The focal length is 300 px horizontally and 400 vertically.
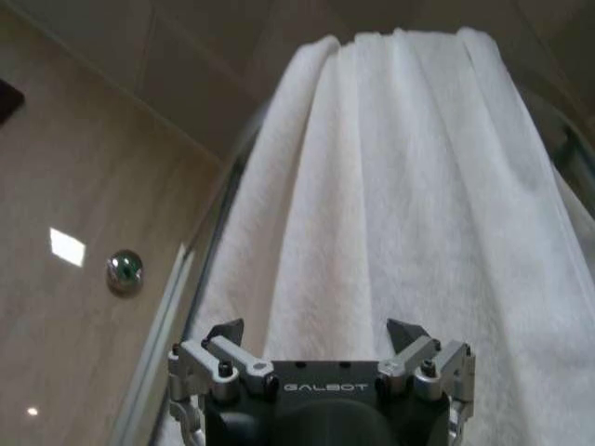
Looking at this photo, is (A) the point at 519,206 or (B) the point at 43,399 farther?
(B) the point at 43,399

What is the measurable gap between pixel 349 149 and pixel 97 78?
104.1cm

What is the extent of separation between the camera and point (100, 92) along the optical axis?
39.92 inches

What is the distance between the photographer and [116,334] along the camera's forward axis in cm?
77.2

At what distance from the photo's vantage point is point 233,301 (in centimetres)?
25.3

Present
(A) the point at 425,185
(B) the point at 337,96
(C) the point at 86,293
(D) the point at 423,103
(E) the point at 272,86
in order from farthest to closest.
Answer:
1. (E) the point at 272,86
2. (C) the point at 86,293
3. (B) the point at 337,96
4. (D) the point at 423,103
5. (A) the point at 425,185

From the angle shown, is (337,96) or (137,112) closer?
(337,96)

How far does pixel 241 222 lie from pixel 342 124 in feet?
0.63

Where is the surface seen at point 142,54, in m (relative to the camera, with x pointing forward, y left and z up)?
(0.979, 0.513, 0.426)

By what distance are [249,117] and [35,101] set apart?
24.64 inches

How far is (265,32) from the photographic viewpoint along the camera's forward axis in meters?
0.89

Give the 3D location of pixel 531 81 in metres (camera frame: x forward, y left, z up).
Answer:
(0.533, -0.412, 0.197)

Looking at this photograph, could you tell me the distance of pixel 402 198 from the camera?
0.28 metres

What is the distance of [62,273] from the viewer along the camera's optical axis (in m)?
0.76

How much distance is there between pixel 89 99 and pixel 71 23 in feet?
0.59

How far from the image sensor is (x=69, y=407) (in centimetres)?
66.4

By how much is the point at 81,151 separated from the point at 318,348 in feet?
3.23

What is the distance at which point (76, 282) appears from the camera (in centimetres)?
76.7

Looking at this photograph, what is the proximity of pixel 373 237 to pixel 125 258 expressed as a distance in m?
0.79

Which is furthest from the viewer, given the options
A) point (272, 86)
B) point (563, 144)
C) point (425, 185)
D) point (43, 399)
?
point (272, 86)

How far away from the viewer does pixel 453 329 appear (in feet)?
0.66

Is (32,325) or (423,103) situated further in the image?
(32,325)

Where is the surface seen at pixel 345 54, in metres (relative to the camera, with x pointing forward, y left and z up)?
(0.526, -0.079, 0.228)
